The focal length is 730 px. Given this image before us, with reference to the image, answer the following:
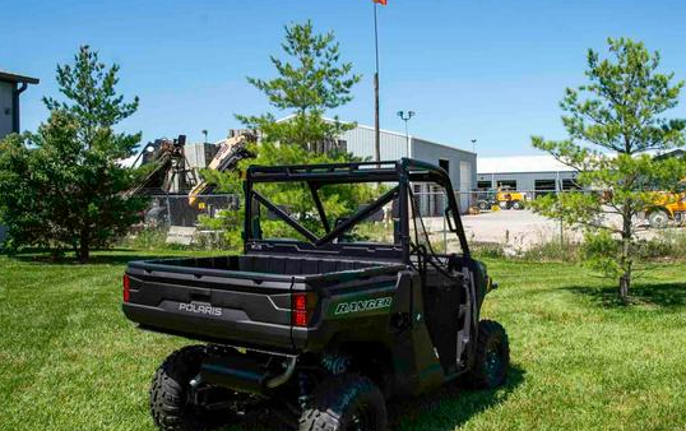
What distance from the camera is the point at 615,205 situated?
10.6 meters

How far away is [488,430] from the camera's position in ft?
16.8

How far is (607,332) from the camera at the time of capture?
876cm

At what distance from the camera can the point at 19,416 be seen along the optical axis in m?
5.63

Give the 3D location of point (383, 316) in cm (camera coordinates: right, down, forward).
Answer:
(25, 64, 455)

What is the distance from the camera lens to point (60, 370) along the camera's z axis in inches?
279

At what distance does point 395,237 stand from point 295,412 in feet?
4.44

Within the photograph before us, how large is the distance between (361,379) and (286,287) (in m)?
0.86

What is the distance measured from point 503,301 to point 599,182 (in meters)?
2.28

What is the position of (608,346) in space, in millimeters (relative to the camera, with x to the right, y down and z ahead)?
(2937, 1443, 7914)

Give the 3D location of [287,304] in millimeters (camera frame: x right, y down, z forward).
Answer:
(-307, 492, 4023)

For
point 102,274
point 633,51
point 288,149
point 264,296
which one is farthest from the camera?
point 102,274

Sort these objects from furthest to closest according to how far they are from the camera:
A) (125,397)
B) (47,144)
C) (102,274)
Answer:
(47,144)
(102,274)
(125,397)

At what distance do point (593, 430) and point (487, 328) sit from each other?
1307mm

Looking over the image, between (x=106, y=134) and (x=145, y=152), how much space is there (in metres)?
11.4

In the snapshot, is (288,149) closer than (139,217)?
Yes

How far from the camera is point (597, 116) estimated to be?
10874mm

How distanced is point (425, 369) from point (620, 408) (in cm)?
179

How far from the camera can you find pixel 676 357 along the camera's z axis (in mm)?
7293

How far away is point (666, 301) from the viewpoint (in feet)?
35.6

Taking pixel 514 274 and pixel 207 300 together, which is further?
pixel 514 274

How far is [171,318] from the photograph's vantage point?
4.62 metres

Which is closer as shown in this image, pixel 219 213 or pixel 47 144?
pixel 219 213
